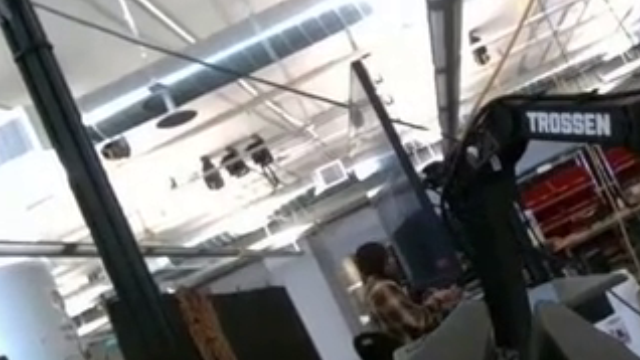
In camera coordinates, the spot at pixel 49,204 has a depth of 4.04 meters.
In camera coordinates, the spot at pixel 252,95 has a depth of 4.58 meters.
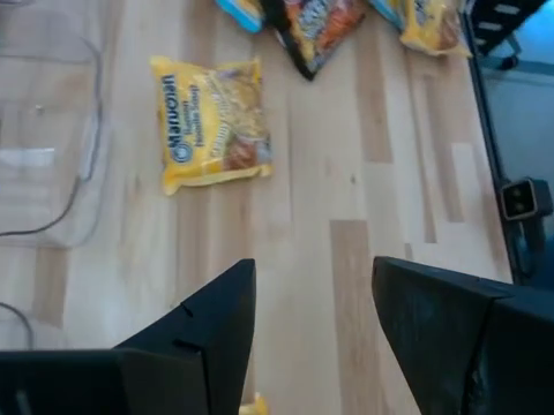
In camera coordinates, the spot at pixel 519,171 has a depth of 1.50 meters.
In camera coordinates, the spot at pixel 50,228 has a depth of 0.36 meters.
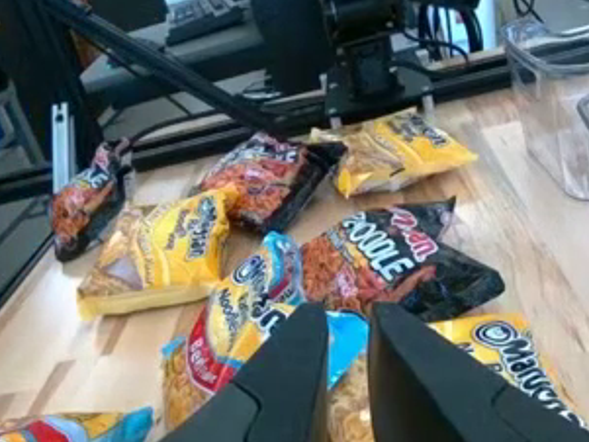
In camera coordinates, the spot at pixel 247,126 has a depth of 0.76 meters.
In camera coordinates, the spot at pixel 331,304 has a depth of 0.38 meters.
